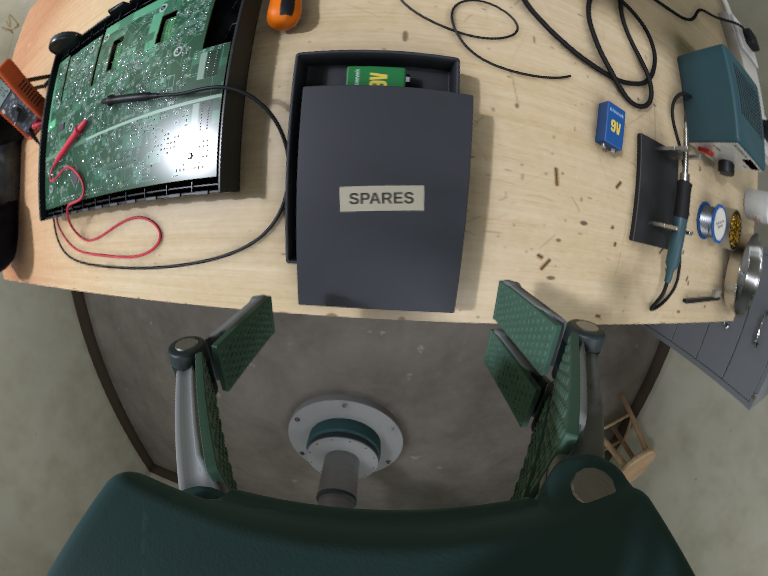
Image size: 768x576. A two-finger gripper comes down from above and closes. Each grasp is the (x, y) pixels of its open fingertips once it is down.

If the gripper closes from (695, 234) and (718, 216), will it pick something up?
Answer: Yes

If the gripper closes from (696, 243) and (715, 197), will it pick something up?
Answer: Yes

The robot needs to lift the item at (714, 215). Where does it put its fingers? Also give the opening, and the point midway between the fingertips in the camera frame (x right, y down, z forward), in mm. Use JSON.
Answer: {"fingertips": [[704, 247], [709, 193]], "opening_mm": 76, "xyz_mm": [443, -92, 211]}

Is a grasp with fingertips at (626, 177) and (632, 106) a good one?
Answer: No

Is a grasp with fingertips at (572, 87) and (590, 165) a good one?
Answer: No

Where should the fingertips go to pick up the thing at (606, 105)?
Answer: [[593, 89], [617, 167]]

